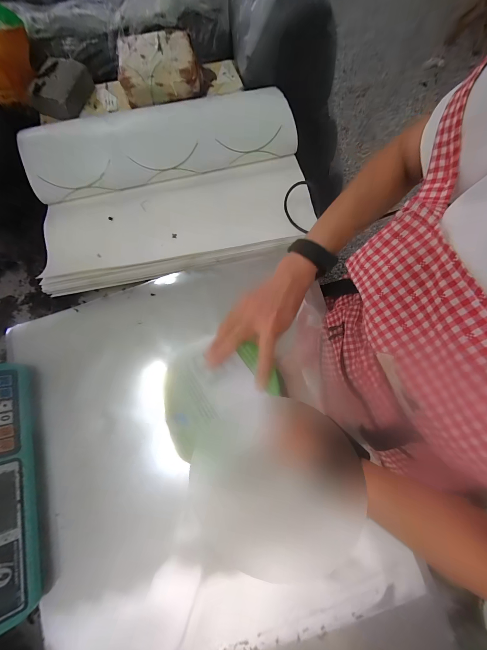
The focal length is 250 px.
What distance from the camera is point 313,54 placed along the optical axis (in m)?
0.503

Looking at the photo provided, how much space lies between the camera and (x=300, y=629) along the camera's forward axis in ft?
1.099

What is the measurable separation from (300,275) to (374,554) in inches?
16.83

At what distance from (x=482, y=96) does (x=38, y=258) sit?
624 mm

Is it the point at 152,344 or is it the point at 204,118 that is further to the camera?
the point at 204,118

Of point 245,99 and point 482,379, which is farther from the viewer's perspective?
point 245,99

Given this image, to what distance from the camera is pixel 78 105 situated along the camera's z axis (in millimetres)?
505

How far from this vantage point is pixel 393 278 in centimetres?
22.7

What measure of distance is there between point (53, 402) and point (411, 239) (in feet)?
1.697

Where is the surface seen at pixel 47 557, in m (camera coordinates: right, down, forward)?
(-0.265, 0.314, 0.344)

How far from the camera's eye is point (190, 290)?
42.5 centimetres

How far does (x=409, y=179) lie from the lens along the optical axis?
308 millimetres

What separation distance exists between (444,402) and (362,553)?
1.101 ft

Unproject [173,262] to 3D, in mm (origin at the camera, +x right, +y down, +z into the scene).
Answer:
(-120, -108, 438)

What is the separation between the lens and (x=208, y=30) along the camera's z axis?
0.558 meters

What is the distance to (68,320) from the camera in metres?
0.434

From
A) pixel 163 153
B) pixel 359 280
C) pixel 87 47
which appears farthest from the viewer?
pixel 87 47

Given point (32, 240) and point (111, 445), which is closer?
point (111, 445)

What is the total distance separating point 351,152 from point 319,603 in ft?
5.475

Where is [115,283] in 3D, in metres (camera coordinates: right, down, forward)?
(-0.220, -0.071, 0.436)

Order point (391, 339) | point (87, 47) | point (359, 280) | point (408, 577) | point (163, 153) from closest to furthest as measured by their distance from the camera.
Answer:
point (391, 339) < point (359, 280) < point (408, 577) < point (163, 153) < point (87, 47)

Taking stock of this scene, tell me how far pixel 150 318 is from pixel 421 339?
387 mm

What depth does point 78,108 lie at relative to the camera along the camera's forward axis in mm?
505
